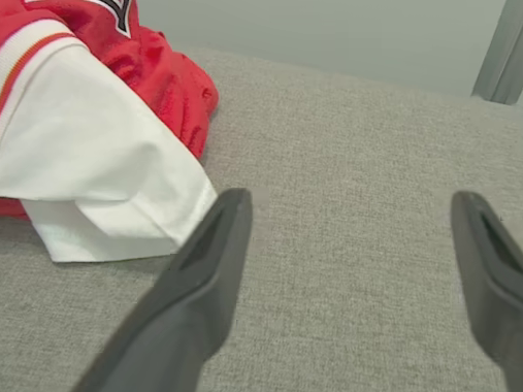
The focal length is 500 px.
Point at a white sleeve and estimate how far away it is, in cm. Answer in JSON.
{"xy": [94, 166], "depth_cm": 21.4}
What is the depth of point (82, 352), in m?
0.201
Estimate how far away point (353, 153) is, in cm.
33.9
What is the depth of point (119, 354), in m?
0.066
